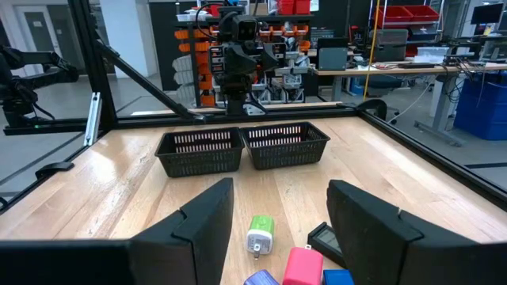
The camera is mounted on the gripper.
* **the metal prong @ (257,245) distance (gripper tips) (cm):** 19
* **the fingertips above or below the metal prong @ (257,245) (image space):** above
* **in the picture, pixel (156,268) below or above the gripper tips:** below
